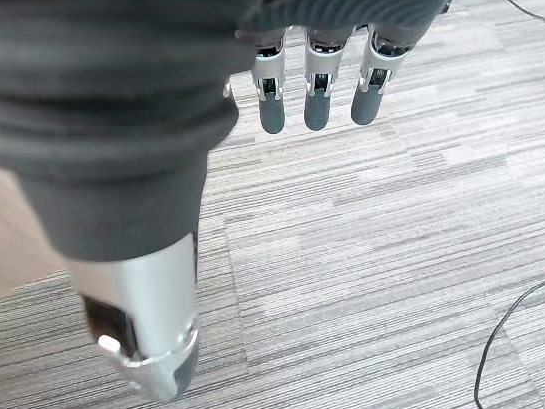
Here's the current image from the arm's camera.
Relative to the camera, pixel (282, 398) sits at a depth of forty-six centimetres.
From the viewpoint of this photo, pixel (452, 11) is ninety-seven centimetres away.
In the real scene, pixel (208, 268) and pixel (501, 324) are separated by forty-nine centimetres, point to point.
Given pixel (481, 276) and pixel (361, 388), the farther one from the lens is pixel (481, 276).
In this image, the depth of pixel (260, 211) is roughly sixty-two centimetres.
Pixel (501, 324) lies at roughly fifty-three centimetres from the camera.
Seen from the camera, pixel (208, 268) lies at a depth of fifty-five centimetres.
